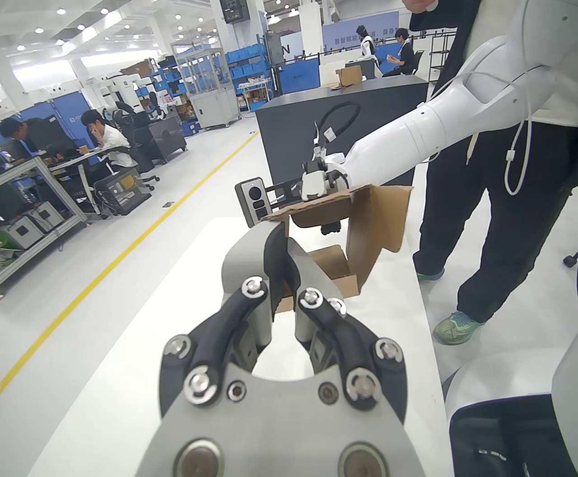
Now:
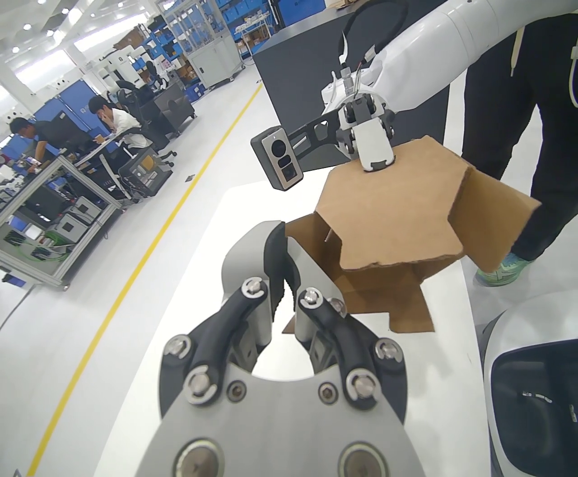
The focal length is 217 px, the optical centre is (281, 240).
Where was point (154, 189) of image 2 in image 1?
[127, 209]
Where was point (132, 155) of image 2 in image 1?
[114, 172]
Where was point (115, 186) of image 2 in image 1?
[86, 198]
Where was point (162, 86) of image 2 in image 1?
[160, 116]
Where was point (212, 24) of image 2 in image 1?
[219, 76]
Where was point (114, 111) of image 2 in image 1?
[106, 127]
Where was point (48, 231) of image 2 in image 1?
[0, 231]
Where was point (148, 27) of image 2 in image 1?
[158, 63]
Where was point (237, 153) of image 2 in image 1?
[219, 190]
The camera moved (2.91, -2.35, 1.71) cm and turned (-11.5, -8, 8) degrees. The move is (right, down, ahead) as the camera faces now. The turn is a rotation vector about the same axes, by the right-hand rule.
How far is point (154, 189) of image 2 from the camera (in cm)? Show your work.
Match in image 1: (127, 209)
Lens distortion: small
Without the rotation = (127, 209) rotated by (11.5, 8, -8) degrees = (158, 187)
Disparity in x = 158 - 154 = 4 px, too small to triangulate
Depth by eye ≈ 263.0 cm
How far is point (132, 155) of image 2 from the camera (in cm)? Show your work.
Match in image 1: (114, 172)
Lens distortion: too large to triangulate
Depth by eye ≈ 264.8 cm
